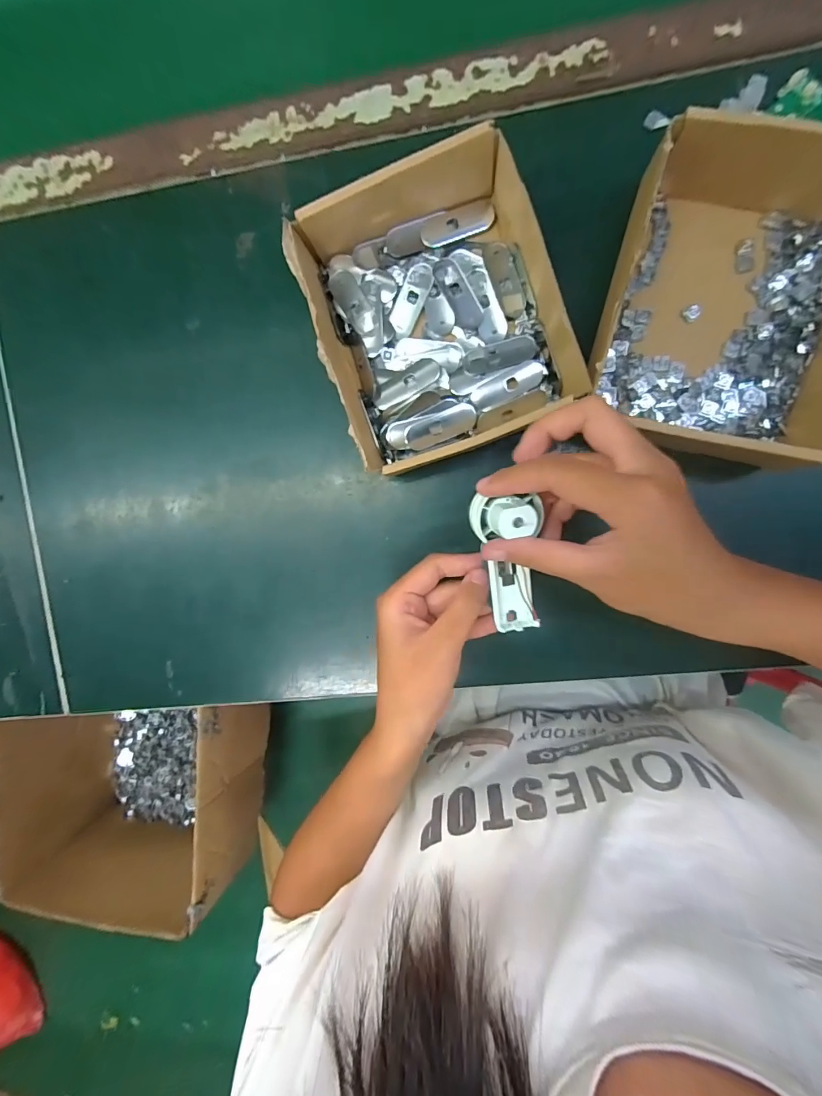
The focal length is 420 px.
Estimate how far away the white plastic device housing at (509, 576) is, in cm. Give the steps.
Endpoints: (508, 495), (505, 633)
Physical span ≈ 8.2 cm
Span in pixels = √((508 − 505)² + (633 − 495)²) = 138 px
Depth = focal length × physical span / span in pixels = 420 × 8.2 / 138 = 25.0 cm
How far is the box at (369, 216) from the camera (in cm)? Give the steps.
Endpoints: (386, 166), (495, 441)
Physical span ≈ 19.4 cm
Span in pixels = √((495 − 386)² + (441 − 166)²) = 296 px
Depth = focal length × physical span / span in pixels = 420 × 19.4 / 296 = 27.5 cm
